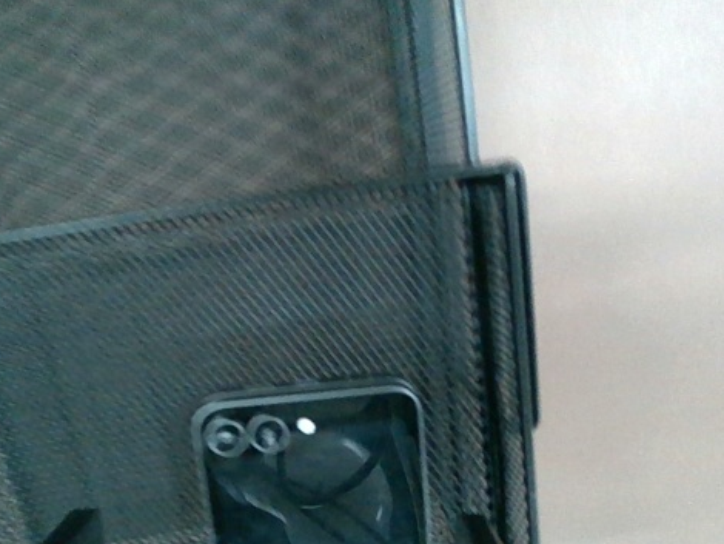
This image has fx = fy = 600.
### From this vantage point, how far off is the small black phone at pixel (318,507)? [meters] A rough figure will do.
0.19 meters

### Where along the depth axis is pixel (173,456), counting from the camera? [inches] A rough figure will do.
13 inches

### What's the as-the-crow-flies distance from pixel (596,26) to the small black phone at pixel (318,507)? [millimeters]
268 millimeters

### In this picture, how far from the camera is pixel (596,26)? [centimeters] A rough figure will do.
31 centimeters

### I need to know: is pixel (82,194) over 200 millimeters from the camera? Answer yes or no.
yes

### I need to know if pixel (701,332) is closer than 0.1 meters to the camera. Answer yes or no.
no

